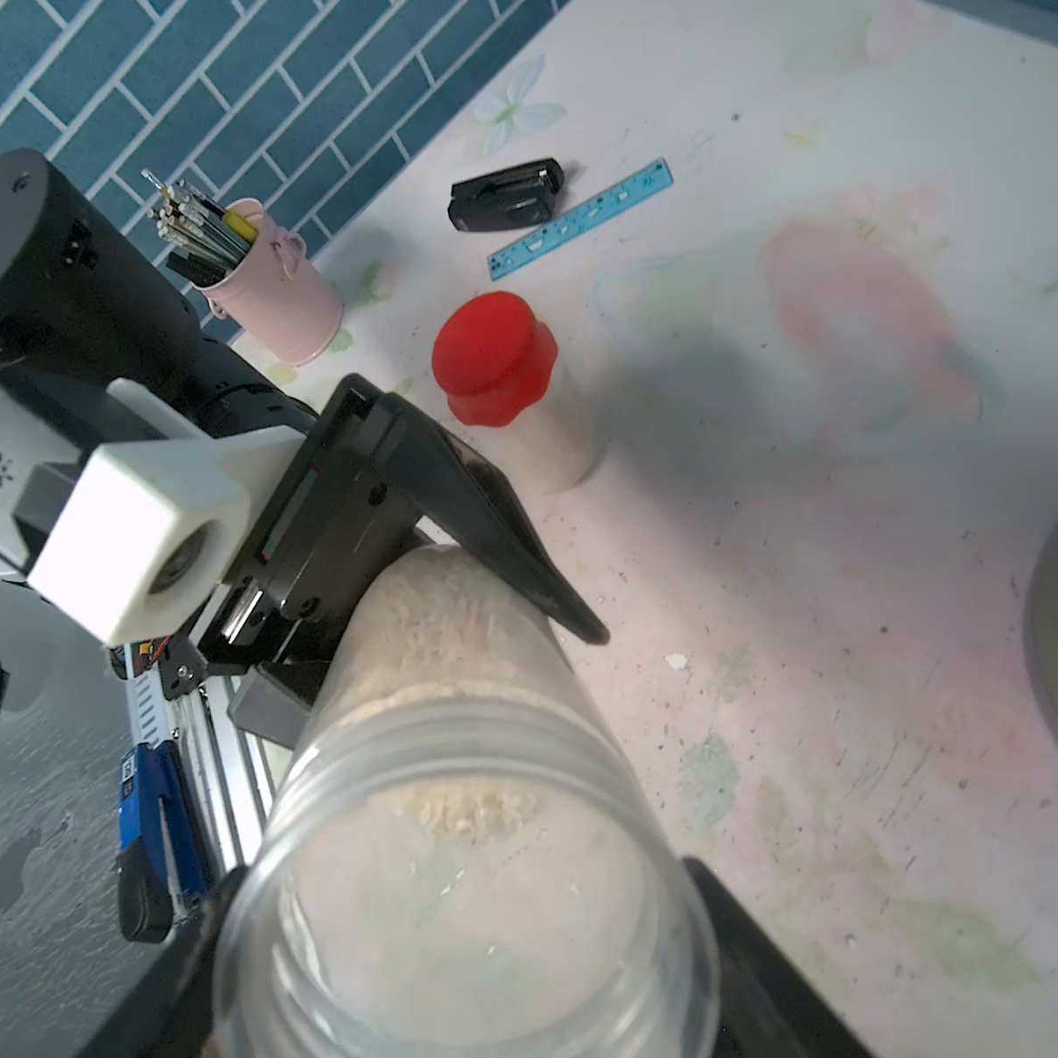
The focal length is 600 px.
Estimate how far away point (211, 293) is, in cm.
53.6
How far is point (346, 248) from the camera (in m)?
0.653
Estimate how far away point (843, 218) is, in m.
0.402
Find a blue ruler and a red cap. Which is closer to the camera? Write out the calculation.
Blue ruler: at (650, 182), depth ≈ 48.6 cm
Red cap: at (497, 350), depth ≈ 33.1 cm
Compare the depths: 33.1 < 48.6
Answer: red cap
